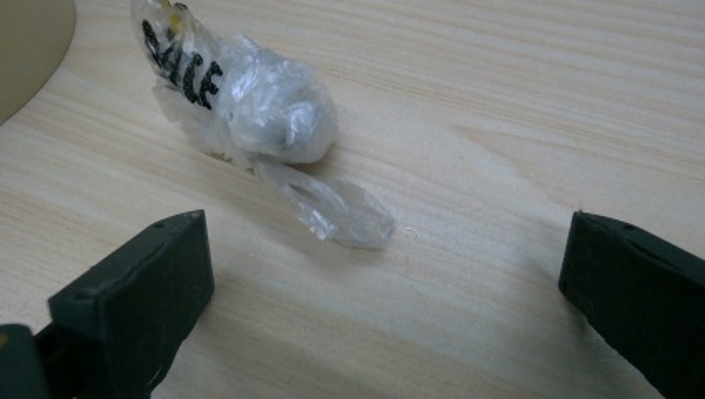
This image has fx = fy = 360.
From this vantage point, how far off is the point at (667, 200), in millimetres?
108

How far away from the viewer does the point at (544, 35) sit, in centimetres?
14.2

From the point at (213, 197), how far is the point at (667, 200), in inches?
5.4

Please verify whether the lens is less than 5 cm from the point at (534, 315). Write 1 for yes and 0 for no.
0

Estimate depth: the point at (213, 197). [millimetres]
109

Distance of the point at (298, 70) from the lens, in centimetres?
9.7

